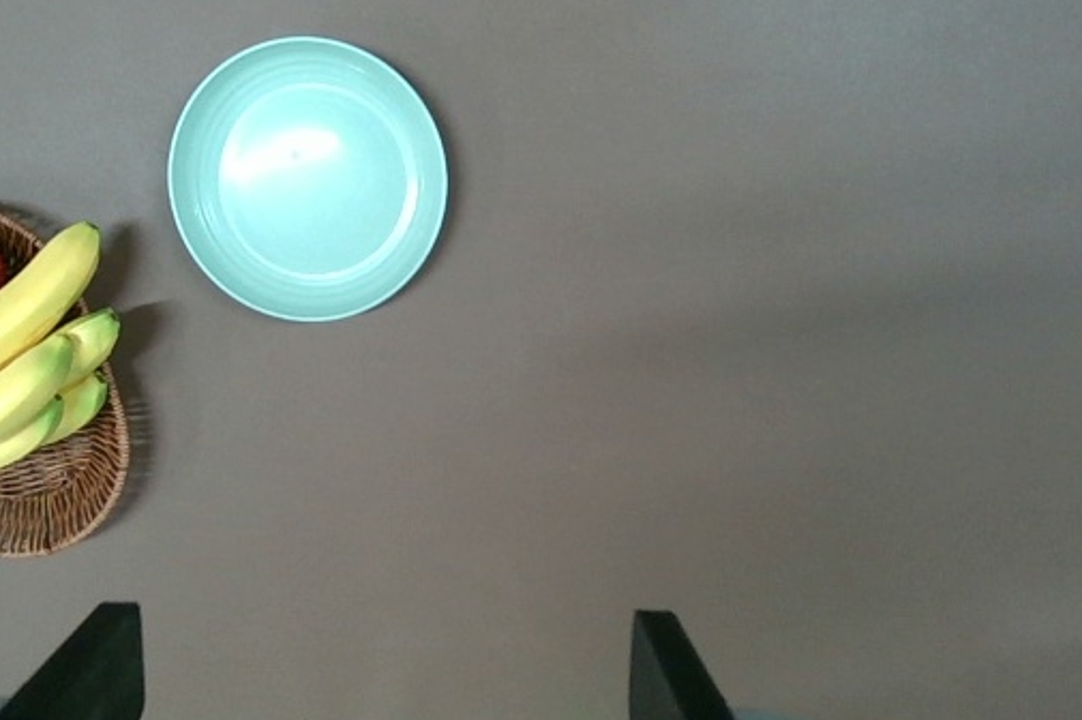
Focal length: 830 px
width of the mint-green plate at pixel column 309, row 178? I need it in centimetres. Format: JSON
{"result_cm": 20.0}
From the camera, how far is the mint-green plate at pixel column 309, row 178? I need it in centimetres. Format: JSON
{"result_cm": 60.4}
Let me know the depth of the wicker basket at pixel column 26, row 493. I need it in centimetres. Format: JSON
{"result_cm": 66.3}
